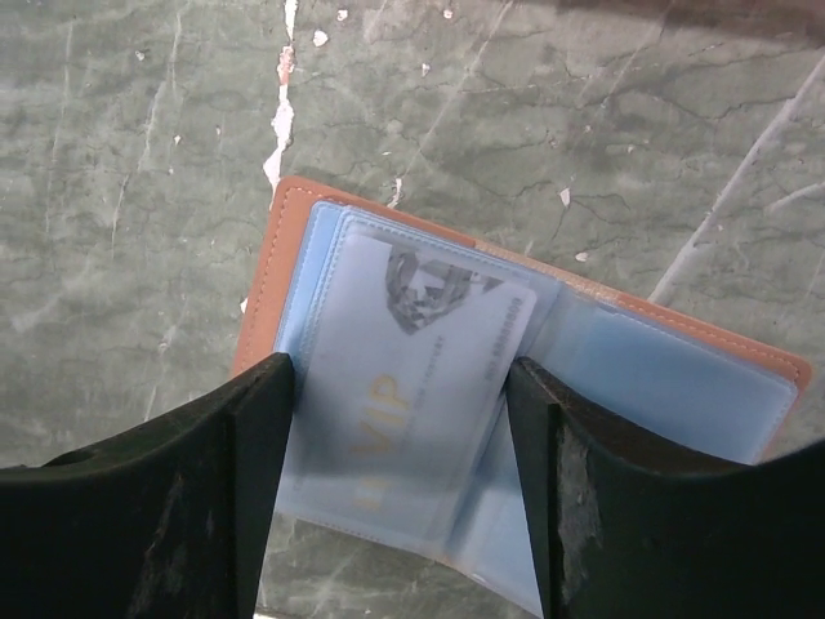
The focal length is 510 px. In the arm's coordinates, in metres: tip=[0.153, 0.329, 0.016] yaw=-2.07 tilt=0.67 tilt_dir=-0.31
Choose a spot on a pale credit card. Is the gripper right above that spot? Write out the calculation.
Pale credit card: at (417, 338)
Where the gripper would land: (411, 363)
Error right in the picture: about 0.003 m
Error up in the picture: about 0.011 m
Picture right, in the arm's axes = (cos(yaw), sin(yaw)) = (cos(-2.07), sin(-2.07)) = (-0.479, -0.878)
Picture up, in the arm's axes = (-sin(yaw), cos(yaw)) = (0.878, -0.479)
Move = error right * picture right + error up * picture up = 0.003 * (-0.479, -0.878) + 0.011 * (0.878, -0.479) = (0.008, -0.008) m
Goal = tip + move = (0.153, 0.329) + (0.008, -0.008) = (0.161, 0.321) m
Length of the move = sqrt(0.008^2 + (-0.008)^2) = 0.011 m
Lined up (within 0.02 m)? 0.011 < 0.02, so yes
